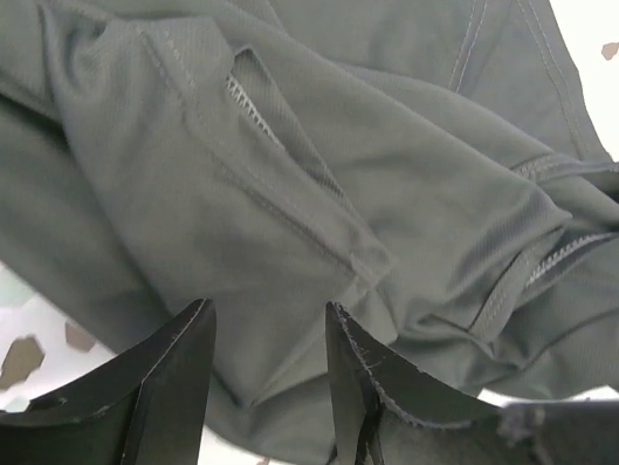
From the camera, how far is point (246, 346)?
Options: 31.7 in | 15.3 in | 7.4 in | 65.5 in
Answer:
7.4 in
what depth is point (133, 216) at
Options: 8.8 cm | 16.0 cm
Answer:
16.0 cm
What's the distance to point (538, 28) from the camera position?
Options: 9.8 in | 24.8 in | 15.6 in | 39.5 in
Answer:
9.8 in
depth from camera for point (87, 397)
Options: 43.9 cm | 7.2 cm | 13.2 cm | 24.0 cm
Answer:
7.2 cm
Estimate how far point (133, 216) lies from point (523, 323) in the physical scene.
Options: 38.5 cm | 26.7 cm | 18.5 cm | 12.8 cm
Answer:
18.5 cm
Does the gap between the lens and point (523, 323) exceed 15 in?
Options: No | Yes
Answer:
No
